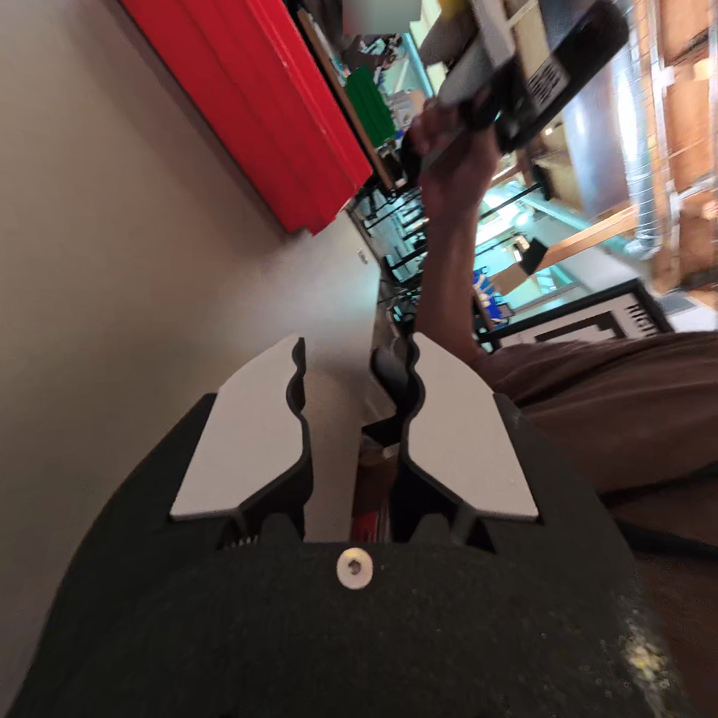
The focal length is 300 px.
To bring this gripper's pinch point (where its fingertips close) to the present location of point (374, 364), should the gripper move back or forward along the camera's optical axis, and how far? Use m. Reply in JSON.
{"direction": "forward", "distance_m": 0.313}

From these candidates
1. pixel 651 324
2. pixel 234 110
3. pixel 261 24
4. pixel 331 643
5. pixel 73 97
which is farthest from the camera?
pixel 651 324

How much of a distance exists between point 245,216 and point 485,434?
0.321m

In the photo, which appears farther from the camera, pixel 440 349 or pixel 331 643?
pixel 440 349

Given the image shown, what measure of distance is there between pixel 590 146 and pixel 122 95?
4725mm

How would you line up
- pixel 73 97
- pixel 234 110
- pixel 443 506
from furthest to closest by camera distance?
pixel 234 110
pixel 73 97
pixel 443 506

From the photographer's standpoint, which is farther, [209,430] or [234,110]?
[234,110]

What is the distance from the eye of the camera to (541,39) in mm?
4126

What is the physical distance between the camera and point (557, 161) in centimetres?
483.4

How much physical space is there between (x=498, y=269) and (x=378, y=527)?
4688 mm

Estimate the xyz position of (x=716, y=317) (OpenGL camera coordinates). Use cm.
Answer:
(390.4, 45.1, -328.7)

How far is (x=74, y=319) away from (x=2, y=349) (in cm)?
3.0

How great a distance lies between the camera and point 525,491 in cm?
6.5

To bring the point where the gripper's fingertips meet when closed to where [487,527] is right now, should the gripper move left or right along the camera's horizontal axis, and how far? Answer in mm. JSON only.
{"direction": "right", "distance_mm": 26}

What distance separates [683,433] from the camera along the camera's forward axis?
0.253 m

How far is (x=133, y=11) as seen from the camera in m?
0.272

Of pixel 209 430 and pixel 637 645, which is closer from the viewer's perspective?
pixel 637 645

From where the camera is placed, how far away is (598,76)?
3008 mm

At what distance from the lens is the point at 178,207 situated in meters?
0.234

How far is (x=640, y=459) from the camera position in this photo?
257 millimetres

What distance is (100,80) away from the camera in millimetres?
218

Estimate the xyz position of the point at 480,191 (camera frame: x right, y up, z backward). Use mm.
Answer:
(131, 181, -324)

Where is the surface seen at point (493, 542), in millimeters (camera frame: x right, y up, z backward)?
(25, -34, -56)

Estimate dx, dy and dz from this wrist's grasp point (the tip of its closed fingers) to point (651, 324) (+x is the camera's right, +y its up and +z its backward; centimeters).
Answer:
(57.3, 5.9, -44.4)

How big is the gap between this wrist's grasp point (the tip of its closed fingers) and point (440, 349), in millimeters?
44

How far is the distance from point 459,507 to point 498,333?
29.43 inches

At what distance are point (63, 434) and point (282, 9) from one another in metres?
0.558
